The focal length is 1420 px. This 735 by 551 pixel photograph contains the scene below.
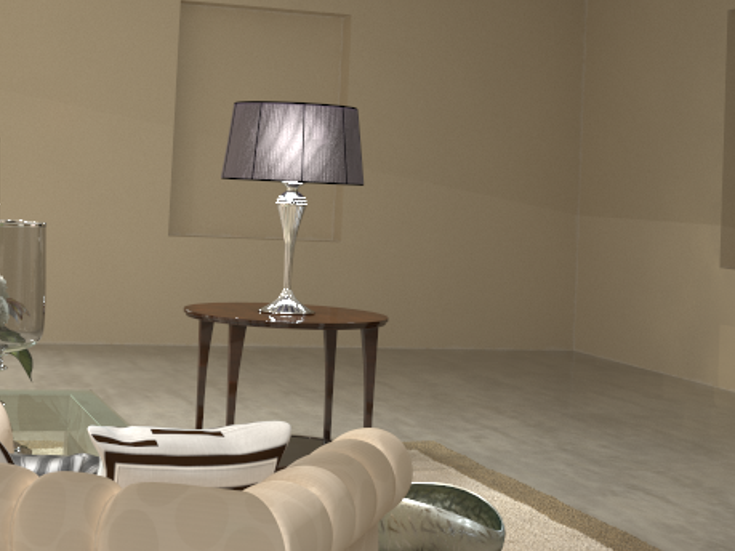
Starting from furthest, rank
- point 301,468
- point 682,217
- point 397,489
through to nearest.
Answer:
point 682,217 → point 397,489 → point 301,468

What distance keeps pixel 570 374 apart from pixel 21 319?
504 centimetres

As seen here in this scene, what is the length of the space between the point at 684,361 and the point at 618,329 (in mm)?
686

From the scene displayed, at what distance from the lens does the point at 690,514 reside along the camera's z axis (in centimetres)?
442

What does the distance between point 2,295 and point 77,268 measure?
4.86 m

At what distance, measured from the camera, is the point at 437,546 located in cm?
277

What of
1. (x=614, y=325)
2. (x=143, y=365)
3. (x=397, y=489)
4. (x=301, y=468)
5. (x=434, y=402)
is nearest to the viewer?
(x=301, y=468)

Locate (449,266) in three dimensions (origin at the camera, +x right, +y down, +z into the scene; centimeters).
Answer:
(49, -6, 856)

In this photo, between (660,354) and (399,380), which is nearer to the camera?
(399,380)

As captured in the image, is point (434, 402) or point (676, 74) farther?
point (676, 74)

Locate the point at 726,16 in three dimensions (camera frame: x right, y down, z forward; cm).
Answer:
(187, -135, 739)

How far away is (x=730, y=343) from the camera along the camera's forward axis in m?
7.37

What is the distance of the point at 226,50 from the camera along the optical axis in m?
8.13

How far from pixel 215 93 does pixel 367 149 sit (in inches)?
37.6

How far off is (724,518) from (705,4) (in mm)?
3902

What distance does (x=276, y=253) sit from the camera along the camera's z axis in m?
8.18

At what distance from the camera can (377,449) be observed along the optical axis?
2151 mm

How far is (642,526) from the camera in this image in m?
4.23

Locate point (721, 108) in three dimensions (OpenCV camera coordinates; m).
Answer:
(1.84, -0.87, 7.44)

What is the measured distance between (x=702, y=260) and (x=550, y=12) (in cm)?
197

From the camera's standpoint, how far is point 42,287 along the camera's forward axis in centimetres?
307

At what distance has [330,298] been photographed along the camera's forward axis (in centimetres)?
832

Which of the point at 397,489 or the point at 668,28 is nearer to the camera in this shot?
the point at 397,489
